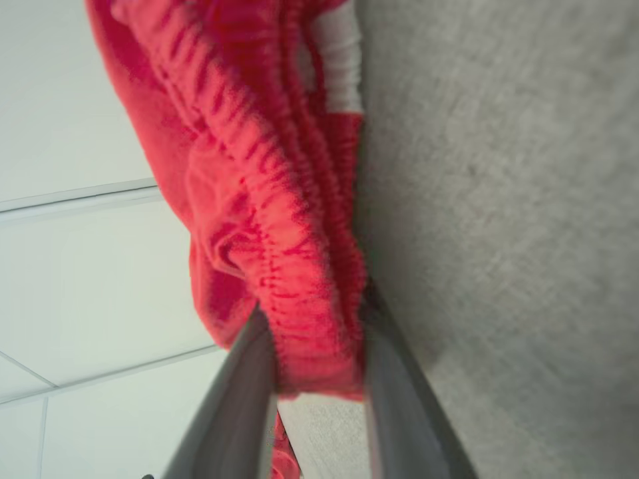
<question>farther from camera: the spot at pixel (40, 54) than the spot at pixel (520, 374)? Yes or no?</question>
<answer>yes</answer>
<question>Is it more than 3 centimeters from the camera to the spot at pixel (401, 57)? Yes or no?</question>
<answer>yes</answer>
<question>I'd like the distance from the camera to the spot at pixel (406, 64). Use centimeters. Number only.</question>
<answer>6.1</answer>
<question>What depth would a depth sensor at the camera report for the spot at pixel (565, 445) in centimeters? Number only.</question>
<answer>6.0</answer>
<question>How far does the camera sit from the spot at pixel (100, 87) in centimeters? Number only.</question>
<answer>54.5</answer>
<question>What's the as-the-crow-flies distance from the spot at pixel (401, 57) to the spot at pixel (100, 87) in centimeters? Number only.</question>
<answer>66.3</answer>
